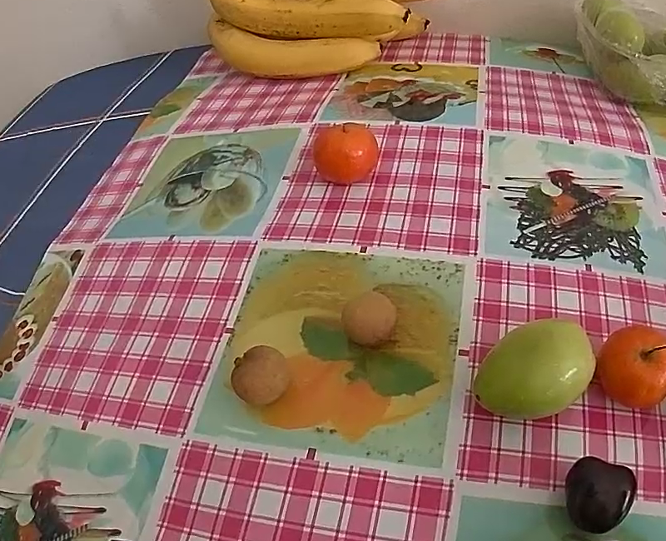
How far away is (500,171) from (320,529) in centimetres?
24.1

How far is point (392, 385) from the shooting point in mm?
222

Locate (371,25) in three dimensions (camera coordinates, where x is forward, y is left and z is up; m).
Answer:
(0.400, -0.029, 0.212)

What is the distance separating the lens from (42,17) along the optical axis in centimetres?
55.5

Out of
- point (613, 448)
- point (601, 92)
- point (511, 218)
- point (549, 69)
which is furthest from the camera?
point (549, 69)

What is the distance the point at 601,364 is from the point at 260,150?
26.7cm

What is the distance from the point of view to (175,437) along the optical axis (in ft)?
0.721

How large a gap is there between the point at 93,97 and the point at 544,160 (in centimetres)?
48.3

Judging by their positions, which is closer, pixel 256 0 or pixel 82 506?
pixel 82 506

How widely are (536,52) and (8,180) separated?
0.527 metres

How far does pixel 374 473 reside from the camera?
0.195 m

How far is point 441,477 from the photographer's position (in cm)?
18.9

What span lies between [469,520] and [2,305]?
1.089 ft

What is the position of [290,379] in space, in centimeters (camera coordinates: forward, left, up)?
(23.3, 2.0, -5.0)

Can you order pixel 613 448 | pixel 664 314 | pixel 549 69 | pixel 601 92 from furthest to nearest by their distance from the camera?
pixel 549 69 > pixel 601 92 > pixel 664 314 > pixel 613 448

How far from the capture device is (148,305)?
0.282 metres

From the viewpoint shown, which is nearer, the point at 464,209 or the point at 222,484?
the point at 222,484

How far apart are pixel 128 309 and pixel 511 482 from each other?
225mm

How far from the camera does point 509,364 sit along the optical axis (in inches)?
7.34

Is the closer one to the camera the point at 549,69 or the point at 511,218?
the point at 511,218

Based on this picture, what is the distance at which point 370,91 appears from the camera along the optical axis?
0.404m

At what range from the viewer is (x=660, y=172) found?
0.988ft

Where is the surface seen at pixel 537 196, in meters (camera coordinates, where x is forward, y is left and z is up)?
(0.296, -0.123, 0.051)
